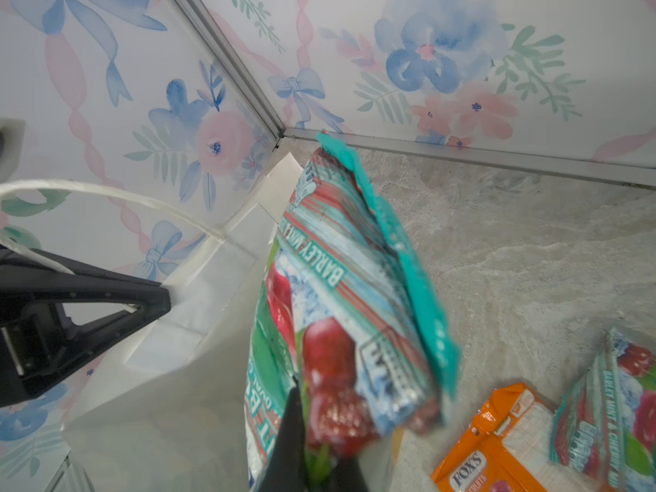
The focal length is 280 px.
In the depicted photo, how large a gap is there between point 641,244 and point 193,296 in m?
0.442

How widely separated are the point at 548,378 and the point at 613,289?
111 millimetres

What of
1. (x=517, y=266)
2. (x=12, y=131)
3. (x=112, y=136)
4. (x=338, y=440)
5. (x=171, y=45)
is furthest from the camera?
(x=171, y=45)

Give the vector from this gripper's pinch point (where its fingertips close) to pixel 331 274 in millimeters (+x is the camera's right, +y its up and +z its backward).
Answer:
(6, 43, 13)

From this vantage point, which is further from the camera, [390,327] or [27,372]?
[27,372]

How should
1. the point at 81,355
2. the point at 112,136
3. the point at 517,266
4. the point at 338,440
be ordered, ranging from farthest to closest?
1. the point at 112,136
2. the point at 517,266
3. the point at 81,355
4. the point at 338,440

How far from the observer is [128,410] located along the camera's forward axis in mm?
178

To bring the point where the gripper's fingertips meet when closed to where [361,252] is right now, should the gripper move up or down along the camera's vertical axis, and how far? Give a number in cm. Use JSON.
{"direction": "up", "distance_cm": 4.9}

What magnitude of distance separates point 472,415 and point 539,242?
0.680ft

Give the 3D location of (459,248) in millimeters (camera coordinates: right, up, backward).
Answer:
(176, -3, -383)

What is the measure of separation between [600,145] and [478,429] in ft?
1.144

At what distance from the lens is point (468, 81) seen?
369mm

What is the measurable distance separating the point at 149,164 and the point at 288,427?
0.572m

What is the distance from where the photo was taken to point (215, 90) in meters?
0.560

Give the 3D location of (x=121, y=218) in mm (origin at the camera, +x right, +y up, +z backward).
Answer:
(-378, 47, -486)

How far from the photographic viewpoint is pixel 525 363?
1.010 feet

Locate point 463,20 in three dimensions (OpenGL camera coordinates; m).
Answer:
(0.149, 0.235, -0.314)

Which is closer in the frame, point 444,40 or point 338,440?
point 338,440

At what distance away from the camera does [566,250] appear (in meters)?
0.334

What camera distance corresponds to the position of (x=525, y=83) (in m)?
0.339

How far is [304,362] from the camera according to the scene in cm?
7.5

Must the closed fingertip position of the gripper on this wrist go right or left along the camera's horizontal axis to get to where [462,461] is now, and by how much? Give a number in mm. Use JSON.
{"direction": "right", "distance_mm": 140}

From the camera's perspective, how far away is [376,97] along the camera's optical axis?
1.520 ft

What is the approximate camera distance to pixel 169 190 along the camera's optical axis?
21.34 inches

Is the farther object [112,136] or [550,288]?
[112,136]

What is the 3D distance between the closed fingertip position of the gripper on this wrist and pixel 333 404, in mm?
33

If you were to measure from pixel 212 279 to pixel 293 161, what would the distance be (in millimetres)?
93
